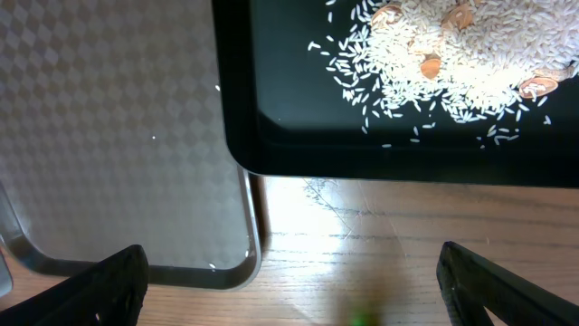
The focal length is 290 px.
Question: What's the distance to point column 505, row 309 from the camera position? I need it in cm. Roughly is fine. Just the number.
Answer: 6

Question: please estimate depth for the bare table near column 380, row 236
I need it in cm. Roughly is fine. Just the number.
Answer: 24

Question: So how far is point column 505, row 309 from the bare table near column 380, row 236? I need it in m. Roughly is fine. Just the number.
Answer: 0.18

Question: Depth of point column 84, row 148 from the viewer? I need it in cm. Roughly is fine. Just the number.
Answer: 27

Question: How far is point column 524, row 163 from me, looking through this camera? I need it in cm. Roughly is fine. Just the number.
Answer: 19

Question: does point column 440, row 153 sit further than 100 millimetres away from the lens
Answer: yes

